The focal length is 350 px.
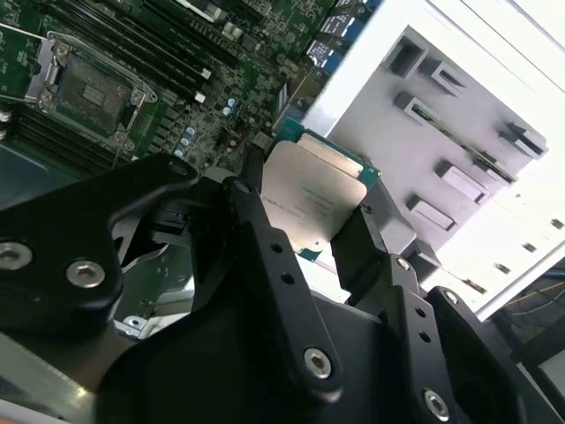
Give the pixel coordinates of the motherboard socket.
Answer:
(88, 88)

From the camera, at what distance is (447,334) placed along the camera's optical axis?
102 millimetres

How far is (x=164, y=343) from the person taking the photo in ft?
0.203

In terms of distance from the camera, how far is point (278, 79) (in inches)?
12.51

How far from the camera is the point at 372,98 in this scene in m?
0.337

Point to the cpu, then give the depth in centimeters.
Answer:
(311, 199), 14.1 centimeters

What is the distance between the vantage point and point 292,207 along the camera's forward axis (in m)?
0.143

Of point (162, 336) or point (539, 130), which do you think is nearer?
point (162, 336)

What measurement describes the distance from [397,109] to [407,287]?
276 millimetres

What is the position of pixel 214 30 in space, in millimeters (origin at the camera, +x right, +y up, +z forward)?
(-57, 154, 298)

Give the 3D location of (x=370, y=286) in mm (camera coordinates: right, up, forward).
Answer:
(30, -26, 118)

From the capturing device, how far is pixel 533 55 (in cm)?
32.5

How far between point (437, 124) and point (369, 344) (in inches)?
11.92

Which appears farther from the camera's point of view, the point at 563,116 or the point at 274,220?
the point at 563,116

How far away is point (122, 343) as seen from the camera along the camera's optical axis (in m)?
0.063

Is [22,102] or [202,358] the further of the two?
[22,102]

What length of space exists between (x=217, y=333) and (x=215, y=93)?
290 mm

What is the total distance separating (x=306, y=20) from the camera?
0.969ft

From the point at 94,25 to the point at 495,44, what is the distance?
1.181ft
